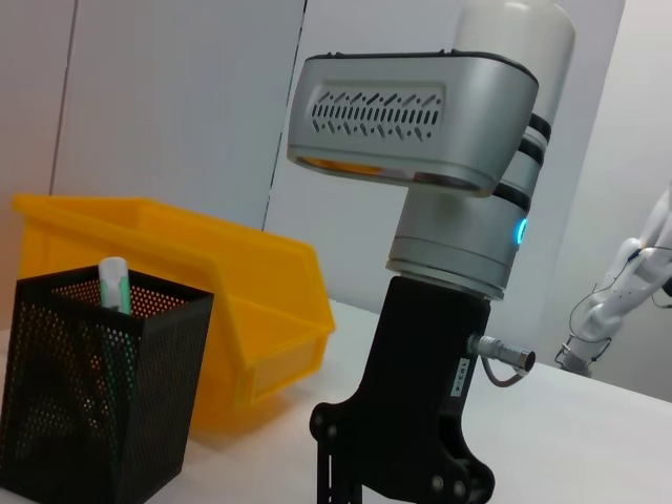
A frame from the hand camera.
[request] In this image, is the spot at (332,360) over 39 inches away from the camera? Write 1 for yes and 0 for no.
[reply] 0
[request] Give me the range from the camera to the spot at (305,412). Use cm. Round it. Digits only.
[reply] 50
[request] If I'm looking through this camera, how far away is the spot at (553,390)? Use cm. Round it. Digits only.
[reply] 68
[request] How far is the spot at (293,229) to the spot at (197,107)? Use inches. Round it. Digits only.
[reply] 10
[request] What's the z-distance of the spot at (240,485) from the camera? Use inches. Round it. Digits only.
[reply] 15
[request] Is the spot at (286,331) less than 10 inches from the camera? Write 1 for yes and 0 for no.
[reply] 0
